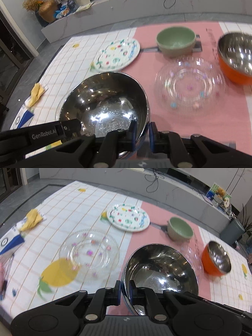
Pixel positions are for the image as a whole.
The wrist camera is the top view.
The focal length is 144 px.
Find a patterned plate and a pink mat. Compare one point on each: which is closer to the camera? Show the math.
Patterned plate: at (118, 53), depth ≈ 40.4 cm
Pink mat: at (203, 126), depth ≈ 23.0 cm
Compare the depths: 23.0 < 40.4
Answer: pink mat
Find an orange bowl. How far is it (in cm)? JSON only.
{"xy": [245, 57], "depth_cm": 24.0}
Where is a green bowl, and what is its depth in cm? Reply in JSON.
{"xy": [175, 41], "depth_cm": 34.5}
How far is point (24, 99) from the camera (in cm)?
119.8
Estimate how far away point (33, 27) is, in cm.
158.4
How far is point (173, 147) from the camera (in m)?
0.07
